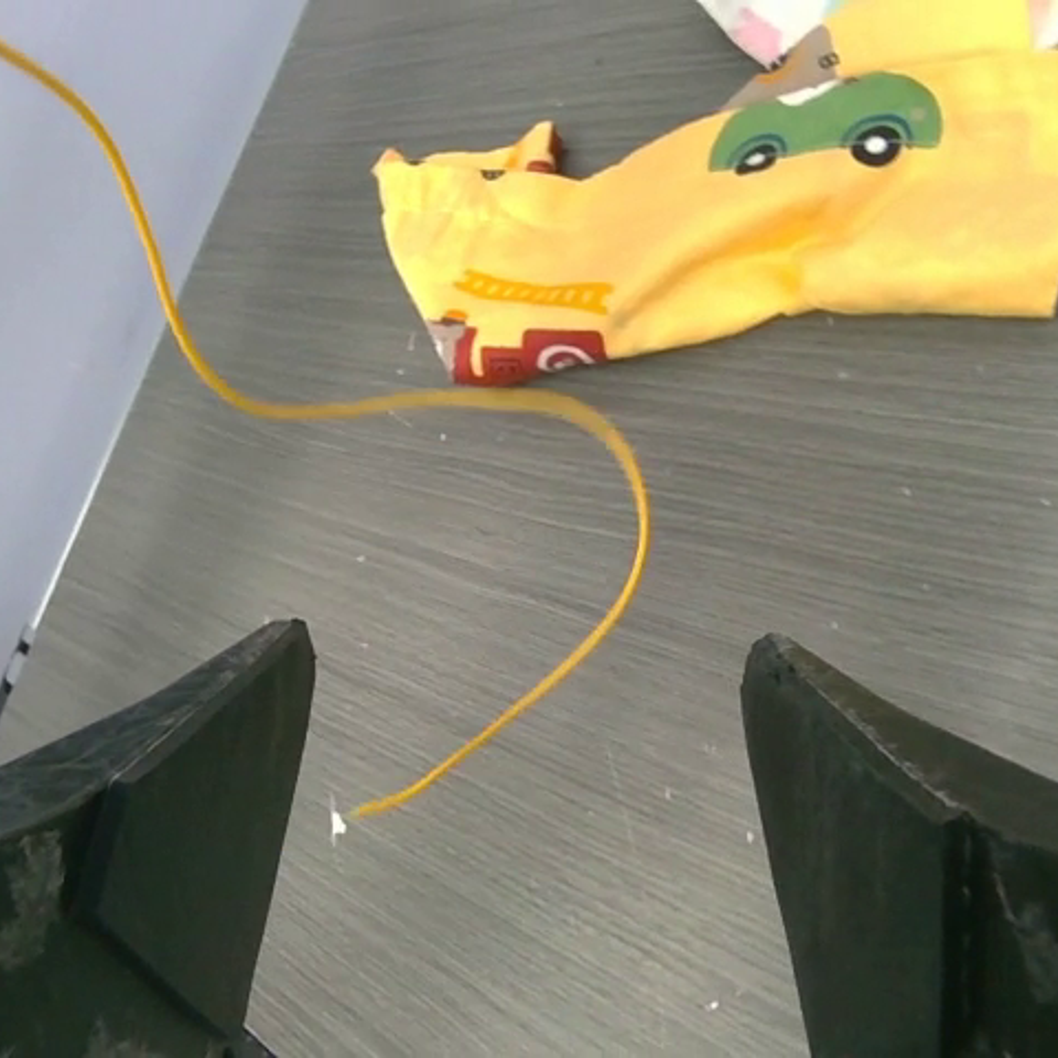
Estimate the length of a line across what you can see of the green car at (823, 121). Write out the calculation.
Real size ≈ 8.3 cm
Edge pixels: (724, 127), (939, 116)
Apparent size = √((939 - 724)² + (127 - 116)²) = 215 px
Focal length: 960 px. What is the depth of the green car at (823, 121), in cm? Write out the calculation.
Distance from the camera = focal length · real size / apparent size = 960 · 8.3 / 215 = 37.1 cm
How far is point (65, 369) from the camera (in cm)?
69.8
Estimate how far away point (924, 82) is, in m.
0.340
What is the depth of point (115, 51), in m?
0.671
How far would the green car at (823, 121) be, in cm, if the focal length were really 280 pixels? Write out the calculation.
Distance from the camera = focal length · real size / apparent size = 280 · 8.3 / 215 = 10.8 cm
